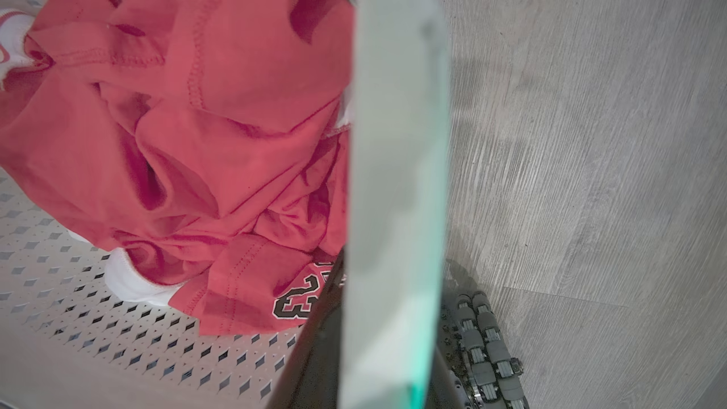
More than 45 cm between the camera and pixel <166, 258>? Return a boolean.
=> False
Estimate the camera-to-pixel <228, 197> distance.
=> 16 cm or so.
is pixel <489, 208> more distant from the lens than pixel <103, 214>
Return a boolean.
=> True
